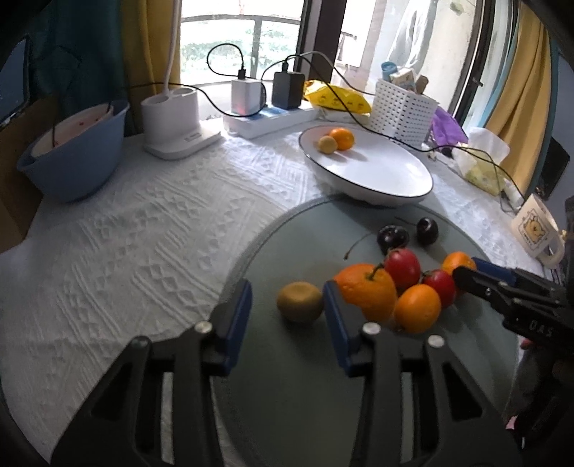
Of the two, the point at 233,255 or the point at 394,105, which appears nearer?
the point at 233,255

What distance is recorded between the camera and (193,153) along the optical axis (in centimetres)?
25.8

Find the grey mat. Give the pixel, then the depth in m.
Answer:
(294, 380), 0.108 m

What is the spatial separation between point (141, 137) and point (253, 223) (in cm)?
27.2

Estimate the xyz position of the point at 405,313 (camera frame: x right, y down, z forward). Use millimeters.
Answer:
(78, 53, 121)

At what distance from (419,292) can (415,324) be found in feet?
0.07

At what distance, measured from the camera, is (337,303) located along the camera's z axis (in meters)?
0.10

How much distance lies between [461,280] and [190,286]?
0.21 m

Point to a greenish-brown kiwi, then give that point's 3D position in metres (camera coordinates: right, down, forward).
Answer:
(299, 301), at (0.008, 0.039, 0.120)

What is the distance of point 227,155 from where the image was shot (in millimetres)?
262

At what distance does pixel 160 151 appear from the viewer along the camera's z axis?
23.6cm

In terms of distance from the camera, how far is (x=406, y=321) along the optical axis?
0.392ft

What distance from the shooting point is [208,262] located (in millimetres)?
157

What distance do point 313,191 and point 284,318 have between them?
0.14 m

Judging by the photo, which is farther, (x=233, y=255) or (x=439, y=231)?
(x=439, y=231)

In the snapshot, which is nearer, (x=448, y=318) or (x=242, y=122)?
(x=448, y=318)

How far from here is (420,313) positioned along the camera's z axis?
116 millimetres

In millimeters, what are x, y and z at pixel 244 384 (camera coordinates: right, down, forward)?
(-23, 87, 103)

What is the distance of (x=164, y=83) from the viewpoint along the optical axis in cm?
21.9

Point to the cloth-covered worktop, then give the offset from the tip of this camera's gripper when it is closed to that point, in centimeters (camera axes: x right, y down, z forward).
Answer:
(125,234), offset (-14.2, -3.3, 2.9)
